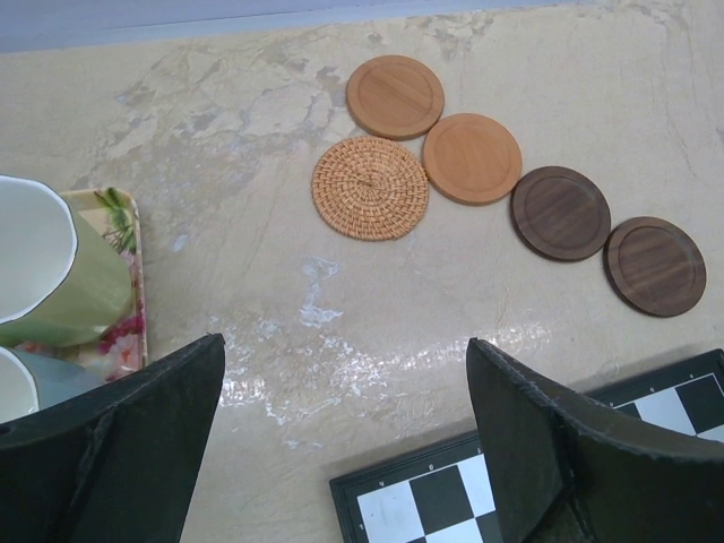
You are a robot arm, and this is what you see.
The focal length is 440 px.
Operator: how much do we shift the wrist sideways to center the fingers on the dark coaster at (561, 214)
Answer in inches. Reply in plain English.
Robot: Centering the tool tip on the dark coaster at (561, 214) calls for a sideways translation of 6.9 in right.
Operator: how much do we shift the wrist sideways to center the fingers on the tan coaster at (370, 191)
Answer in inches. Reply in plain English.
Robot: Centering the tool tip on the tan coaster at (370, 191) calls for a sideways translation of 0.4 in right.
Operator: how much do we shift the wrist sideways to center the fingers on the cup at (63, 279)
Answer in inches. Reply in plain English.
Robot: Centering the tool tip on the cup at (63, 279) calls for a sideways translation of 5.8 in left.
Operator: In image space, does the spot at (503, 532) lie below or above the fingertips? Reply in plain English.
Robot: In the image, the spot at (503, 532) is below the fingertips.
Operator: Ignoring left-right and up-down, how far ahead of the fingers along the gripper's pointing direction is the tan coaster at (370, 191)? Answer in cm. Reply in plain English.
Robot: The tan coaster at (370, 191) lies ahead of the gripper tips, along the gripper axis, by 22.1 cm.
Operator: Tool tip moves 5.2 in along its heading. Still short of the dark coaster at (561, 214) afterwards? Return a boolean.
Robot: True
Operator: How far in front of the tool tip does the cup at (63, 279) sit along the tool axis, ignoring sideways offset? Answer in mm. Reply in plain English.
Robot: Moving straight along its axis, the tool tip reaches the level of the cup at (63, 279) after 67 mm.
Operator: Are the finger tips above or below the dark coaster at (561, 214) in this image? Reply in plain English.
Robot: The finger tips appear below the dark coaster at (561, 214) in the image.
